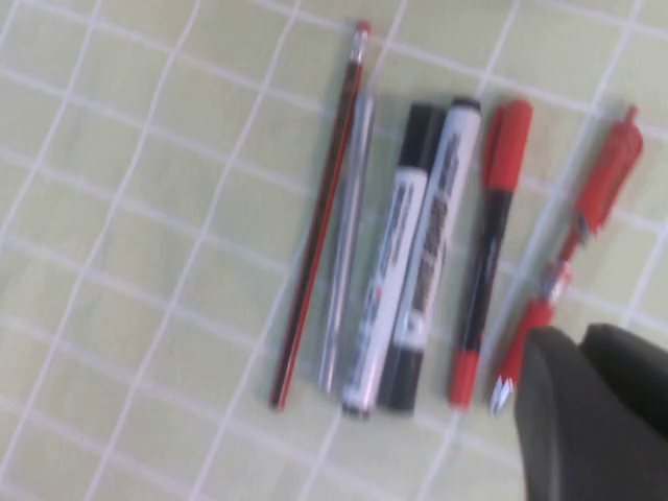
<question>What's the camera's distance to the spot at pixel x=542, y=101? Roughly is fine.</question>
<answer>About 11 inches.</answer>
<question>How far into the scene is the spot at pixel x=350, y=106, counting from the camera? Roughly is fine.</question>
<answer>About 11 inches.</answer>
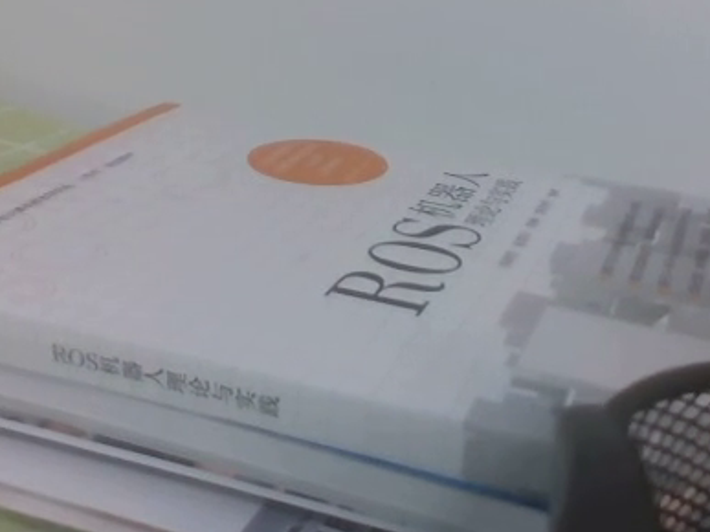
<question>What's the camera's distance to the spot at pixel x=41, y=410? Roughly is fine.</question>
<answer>About 11 inches.</answer>
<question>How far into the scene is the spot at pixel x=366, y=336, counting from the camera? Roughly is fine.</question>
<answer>About 11 inches.</answer>
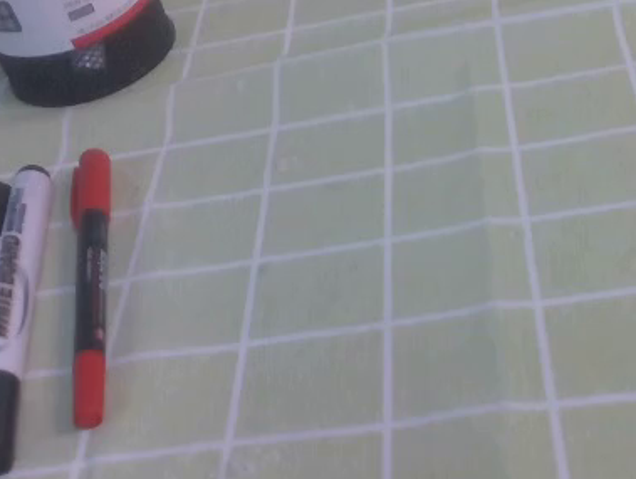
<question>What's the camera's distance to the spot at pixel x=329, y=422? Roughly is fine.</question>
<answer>About 11 inches.</answer>
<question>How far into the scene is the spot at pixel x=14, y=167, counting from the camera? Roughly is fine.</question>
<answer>About 17 inches.</answer>
